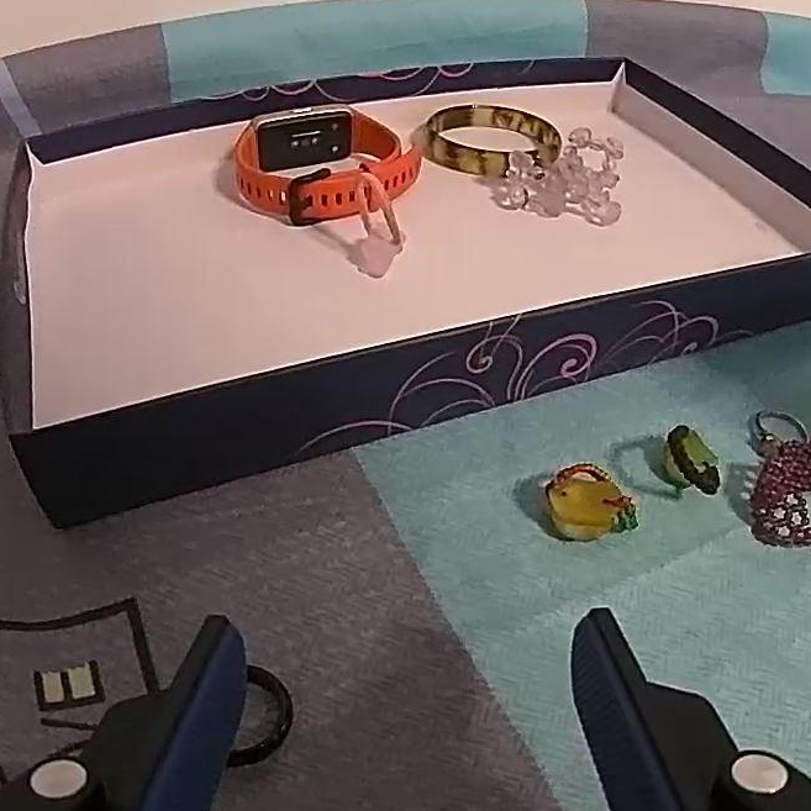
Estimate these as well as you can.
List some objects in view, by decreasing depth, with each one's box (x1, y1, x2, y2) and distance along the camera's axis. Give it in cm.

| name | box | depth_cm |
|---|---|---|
| orange smartwatch | [235, 105, 421, 226] | 30.4 |
| green ring | [664, 423, 721, 495] | 18.3 |

